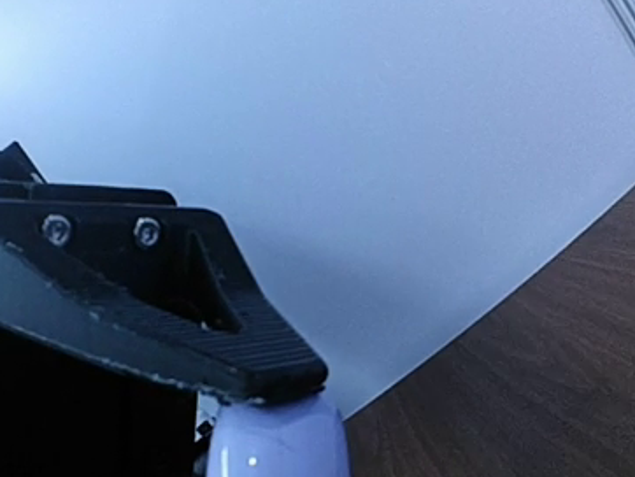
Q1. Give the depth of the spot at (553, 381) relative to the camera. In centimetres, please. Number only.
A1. 51

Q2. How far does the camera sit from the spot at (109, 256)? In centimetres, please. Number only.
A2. 12

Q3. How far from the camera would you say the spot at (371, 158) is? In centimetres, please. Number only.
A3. 73

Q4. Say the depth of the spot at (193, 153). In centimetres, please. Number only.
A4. 70

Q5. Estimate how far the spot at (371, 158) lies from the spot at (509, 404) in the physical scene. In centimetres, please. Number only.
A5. 34

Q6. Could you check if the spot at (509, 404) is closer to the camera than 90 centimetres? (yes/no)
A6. Yes

